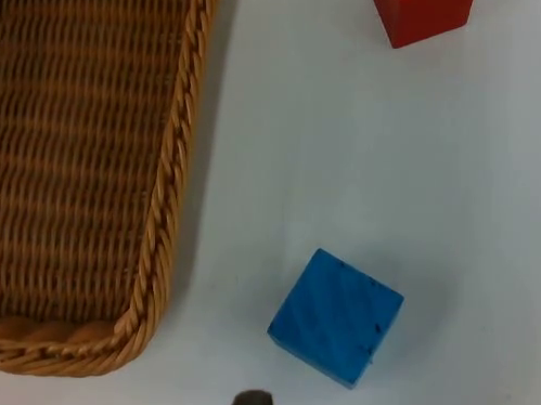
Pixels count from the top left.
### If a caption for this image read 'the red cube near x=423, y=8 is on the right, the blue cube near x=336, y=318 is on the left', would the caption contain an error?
no

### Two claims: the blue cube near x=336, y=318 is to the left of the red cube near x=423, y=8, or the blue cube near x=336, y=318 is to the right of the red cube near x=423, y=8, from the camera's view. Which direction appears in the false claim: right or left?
right

